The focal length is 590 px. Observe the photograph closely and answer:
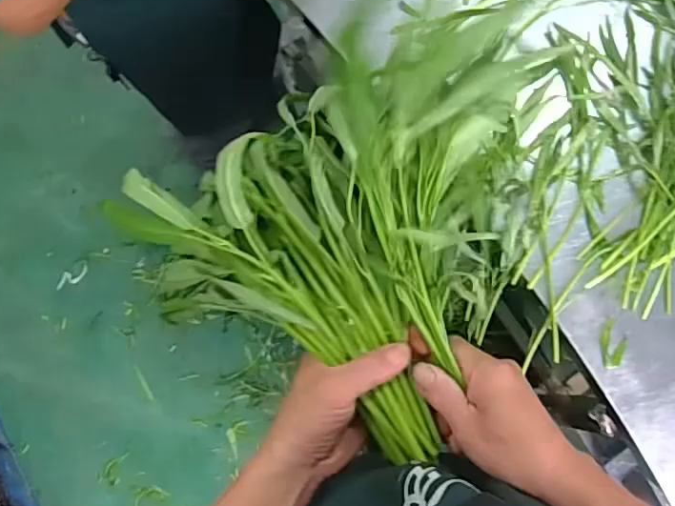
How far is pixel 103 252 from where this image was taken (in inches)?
61.47

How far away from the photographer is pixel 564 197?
0.60m

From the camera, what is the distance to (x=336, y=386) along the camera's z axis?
394 mm

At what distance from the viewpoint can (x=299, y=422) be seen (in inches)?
15.71

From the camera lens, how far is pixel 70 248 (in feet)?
5.20

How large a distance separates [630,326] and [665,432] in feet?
0.40

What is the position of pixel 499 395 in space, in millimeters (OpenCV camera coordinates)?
(110, 94, 374)

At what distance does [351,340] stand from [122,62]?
0.59 meters

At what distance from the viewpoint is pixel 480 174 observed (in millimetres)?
584

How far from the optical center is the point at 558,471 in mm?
354

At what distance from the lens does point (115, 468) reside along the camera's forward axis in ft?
4.59

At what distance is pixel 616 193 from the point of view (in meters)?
0.59

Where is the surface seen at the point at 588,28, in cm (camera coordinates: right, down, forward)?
(30.5, -28.1, 63.3)

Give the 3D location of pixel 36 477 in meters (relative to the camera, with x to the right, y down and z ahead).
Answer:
(-0.853, 0.618, 1.410)
